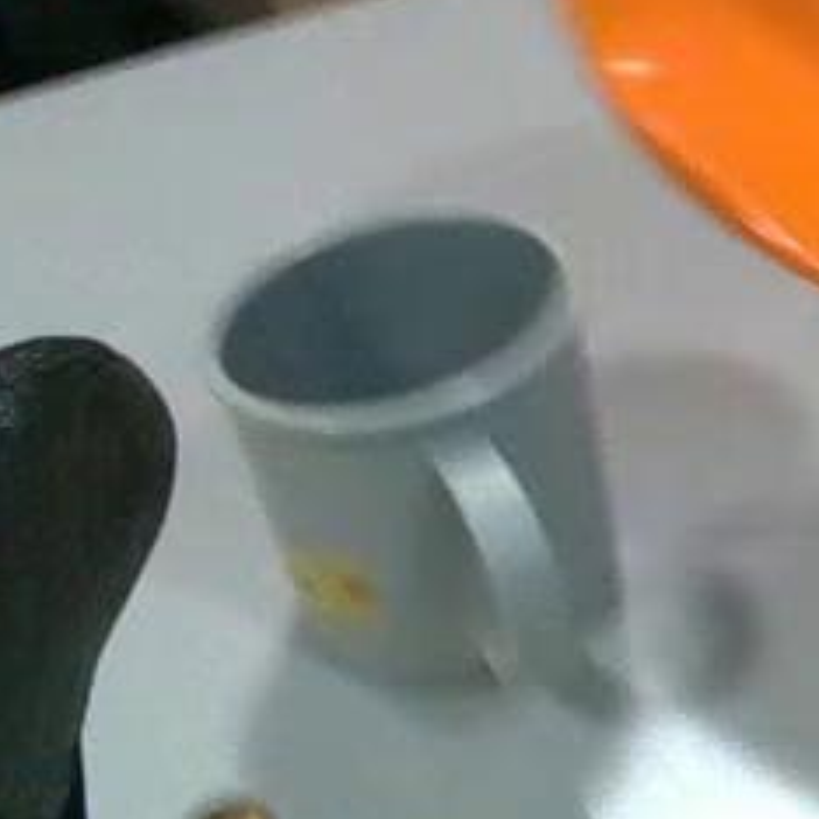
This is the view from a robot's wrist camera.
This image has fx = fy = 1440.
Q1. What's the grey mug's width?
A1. 7.1 centimetres

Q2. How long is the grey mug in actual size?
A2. 10.5 centimetres

